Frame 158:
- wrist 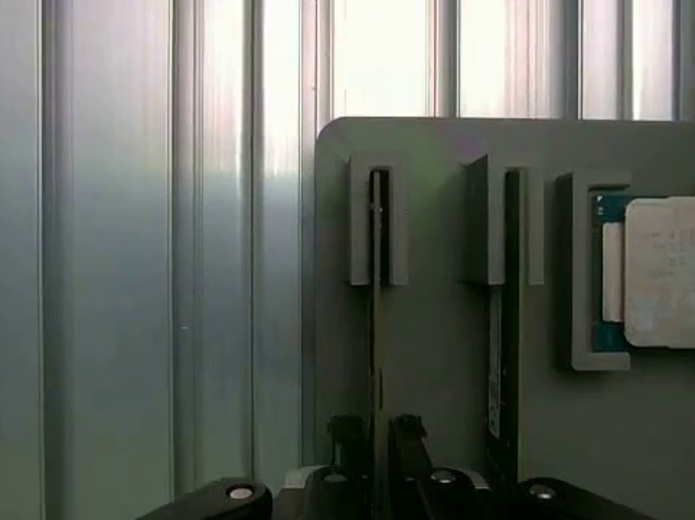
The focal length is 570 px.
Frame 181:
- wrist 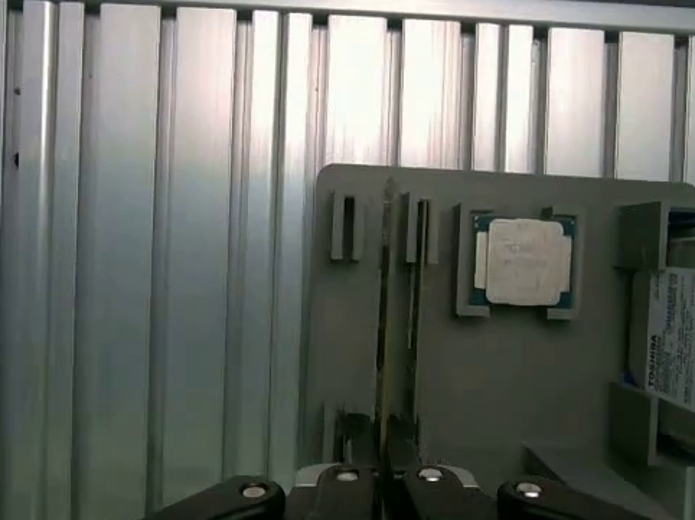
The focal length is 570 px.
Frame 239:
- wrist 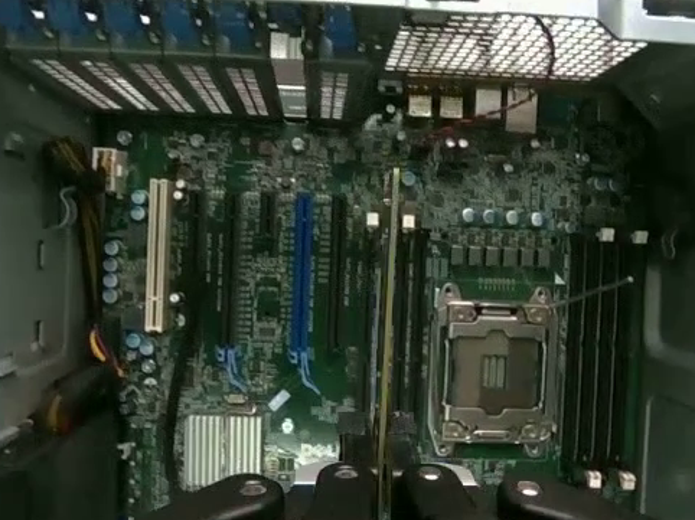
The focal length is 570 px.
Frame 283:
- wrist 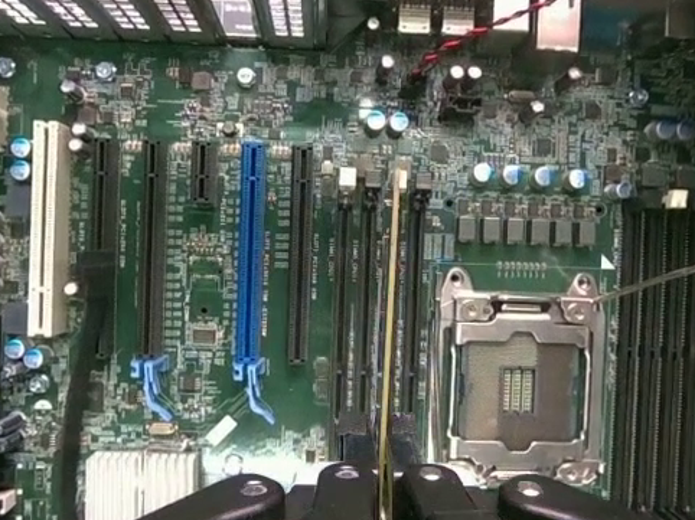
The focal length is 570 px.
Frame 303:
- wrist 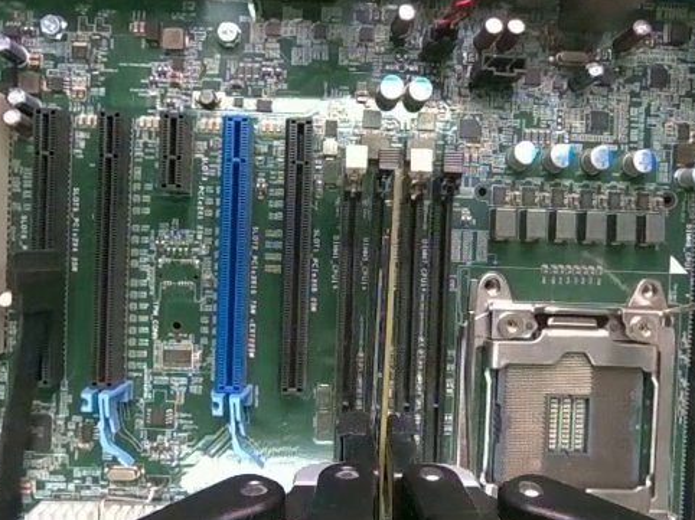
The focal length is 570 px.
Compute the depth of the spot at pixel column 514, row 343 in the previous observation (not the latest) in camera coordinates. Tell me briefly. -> Depth: 24.5 cm.
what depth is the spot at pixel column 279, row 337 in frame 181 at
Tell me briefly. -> Estimated at 30.1 cm.
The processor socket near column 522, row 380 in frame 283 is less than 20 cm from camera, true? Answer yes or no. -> no
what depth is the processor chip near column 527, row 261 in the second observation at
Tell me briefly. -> About 28.6 cm from the camera.
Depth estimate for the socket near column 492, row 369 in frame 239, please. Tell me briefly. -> About 33.9 cm from the camera.
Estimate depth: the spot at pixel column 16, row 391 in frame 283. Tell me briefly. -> Roughly 23.8 cm from the viewpoint.
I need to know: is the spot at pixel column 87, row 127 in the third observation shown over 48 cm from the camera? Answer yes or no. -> no
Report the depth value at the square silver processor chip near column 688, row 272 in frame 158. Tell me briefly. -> I'd say 16.2 cm.
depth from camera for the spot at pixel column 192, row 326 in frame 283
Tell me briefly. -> 24.1 cm, roughly.
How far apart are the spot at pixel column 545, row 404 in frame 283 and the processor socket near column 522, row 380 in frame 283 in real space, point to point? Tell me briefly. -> The distance is about 1.5 cm.
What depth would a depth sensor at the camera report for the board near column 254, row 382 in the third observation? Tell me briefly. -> 33.5 cm, roughly.
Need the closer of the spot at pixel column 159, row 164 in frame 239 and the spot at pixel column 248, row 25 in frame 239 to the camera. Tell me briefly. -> the spot at pixel column 248, row 25 in frame 239
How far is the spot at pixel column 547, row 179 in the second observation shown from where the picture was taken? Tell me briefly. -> Somewhere near 30.1 cm.
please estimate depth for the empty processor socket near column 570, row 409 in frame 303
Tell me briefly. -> The depth is 19.7 cm.
